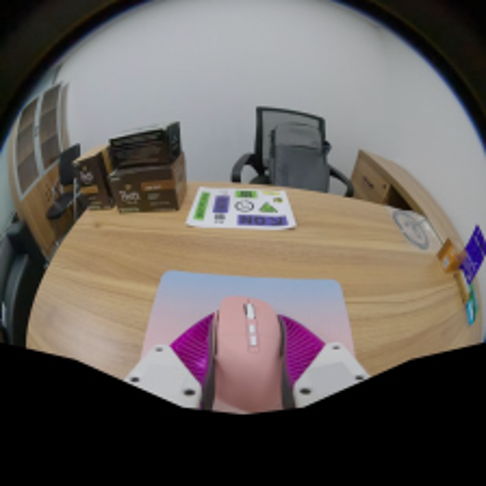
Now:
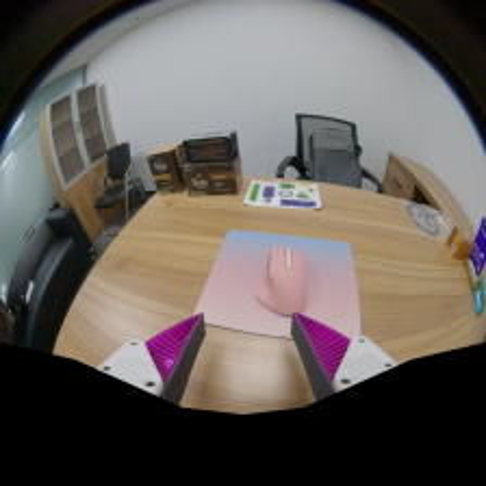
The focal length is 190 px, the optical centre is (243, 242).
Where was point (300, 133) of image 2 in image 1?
[260, 128]
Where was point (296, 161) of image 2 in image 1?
[254, 159]
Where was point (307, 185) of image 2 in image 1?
[272, 193]
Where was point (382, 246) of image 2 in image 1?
[377, 277]
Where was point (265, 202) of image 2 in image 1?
[217, 221]
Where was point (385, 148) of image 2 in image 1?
[354, 145]
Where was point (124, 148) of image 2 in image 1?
[75, 151]
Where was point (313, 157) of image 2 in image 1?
[274, 154]
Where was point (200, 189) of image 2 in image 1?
[131, 205]
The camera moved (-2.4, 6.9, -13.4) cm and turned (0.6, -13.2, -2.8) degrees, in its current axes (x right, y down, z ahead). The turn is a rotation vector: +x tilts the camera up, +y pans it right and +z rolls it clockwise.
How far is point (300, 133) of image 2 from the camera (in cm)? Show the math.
Same point in image 1: (260, 128)
Lens distortion: too large to triangulate
Estimated depth ≈ 105.0 cm
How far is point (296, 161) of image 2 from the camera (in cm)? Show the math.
Same point in image 1: (254, 159)
Lens distortion: too large to triangulate
Estimated depth ≈ 113.1 cm
